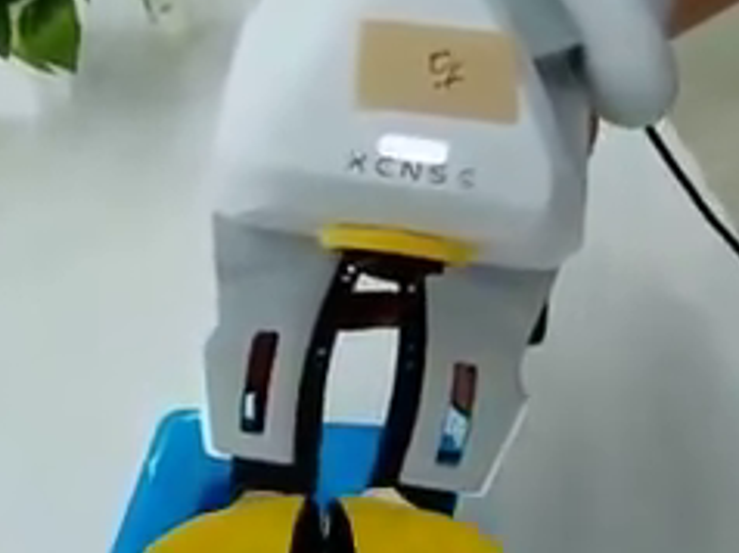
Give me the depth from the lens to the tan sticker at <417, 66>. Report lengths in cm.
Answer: approx. 10.1 cm
